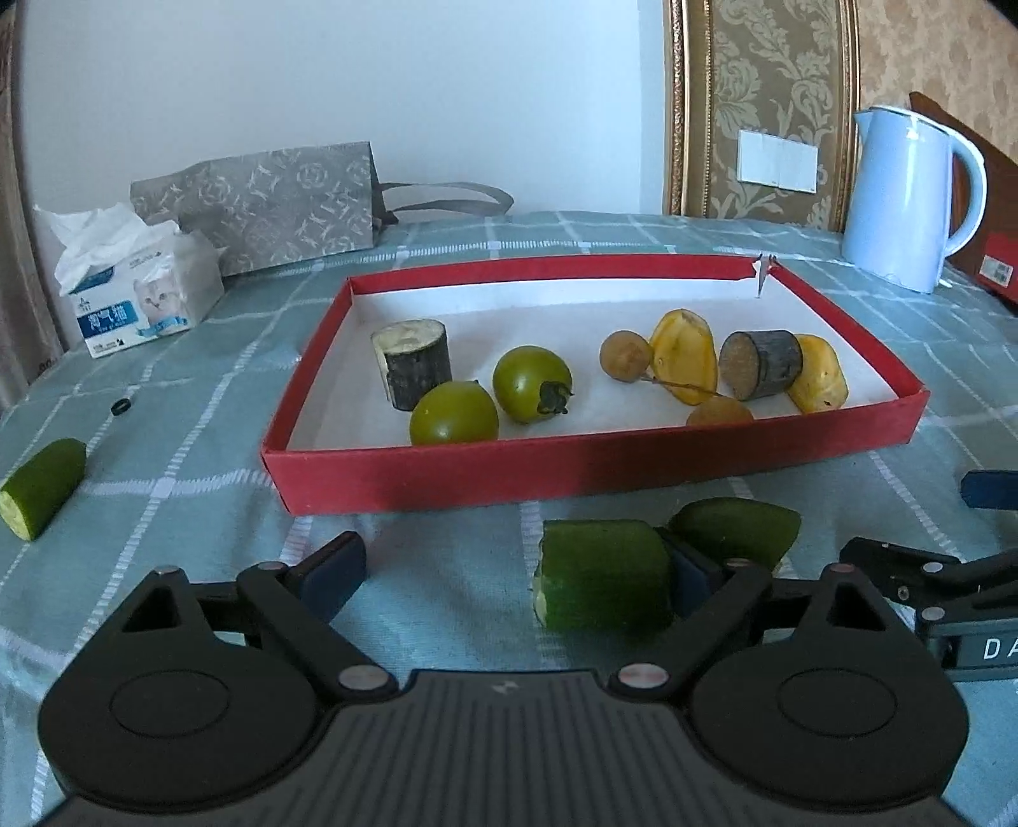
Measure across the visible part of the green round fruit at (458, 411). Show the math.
Actual span ~ 3.3 cm
Endpoints: (411, 414), (496, 409)
Span in pixels = sqrt((496 - 411)**2 + (414 - 409)**2) = 85 px
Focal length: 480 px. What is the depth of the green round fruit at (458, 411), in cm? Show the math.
Depth = focal length * actual span / span in pixels = 480 * 3.3 / 85 = 18.6 cm
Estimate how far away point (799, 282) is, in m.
0.289
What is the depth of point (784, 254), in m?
0.466
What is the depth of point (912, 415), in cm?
18.0
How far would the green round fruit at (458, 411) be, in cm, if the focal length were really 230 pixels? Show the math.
Depth = focal length * actual span / span in pixels = 230 * 3.3 / 85 = 8.9 cm
